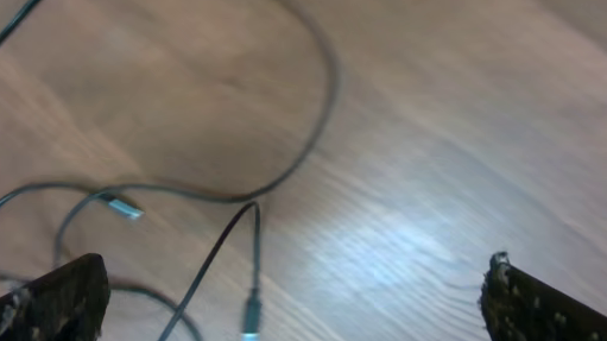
Along where the gripper points, the separation between its tips and the small plug located at (122, 207) is 0.227m.
The lateral move that lines the hand up with the small plug located at (122, 207) is 0.167m to the left.
